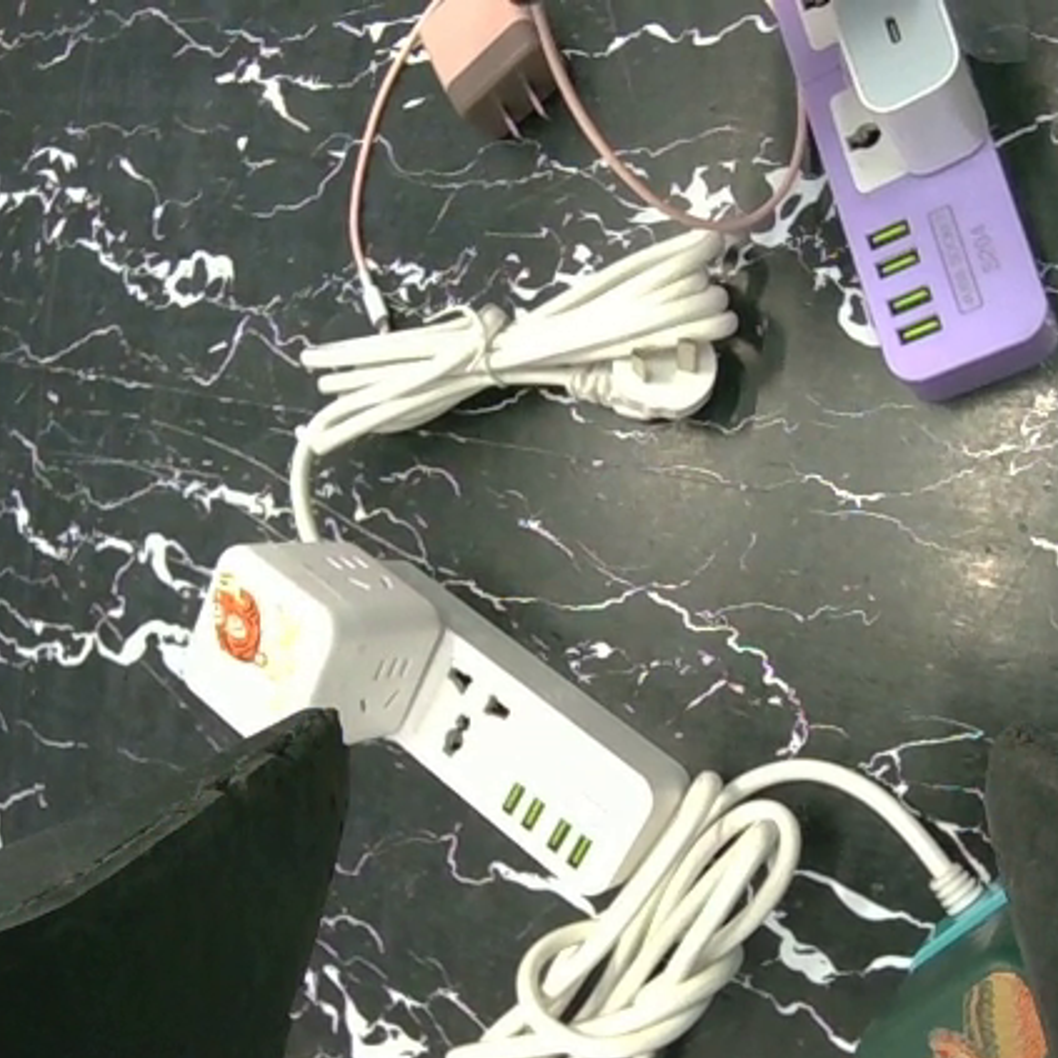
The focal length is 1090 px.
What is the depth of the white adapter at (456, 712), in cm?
36.0
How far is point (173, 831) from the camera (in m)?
0.10
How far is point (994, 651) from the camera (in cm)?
34.2
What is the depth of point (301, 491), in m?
0.43
